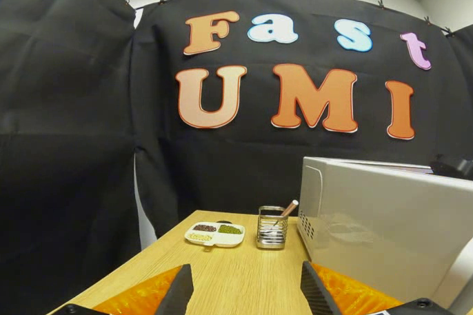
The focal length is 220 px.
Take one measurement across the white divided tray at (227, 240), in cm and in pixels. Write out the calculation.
Actual span ≈ 16.2 cm
Opposite edges: (186, 232), (244, 236)
Span in pixels = sqrt((244 - 186)^2 + (236 - 232)^2) = 58 px
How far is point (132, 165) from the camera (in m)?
0.932
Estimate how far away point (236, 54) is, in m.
0.847
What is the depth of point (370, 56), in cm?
76.1
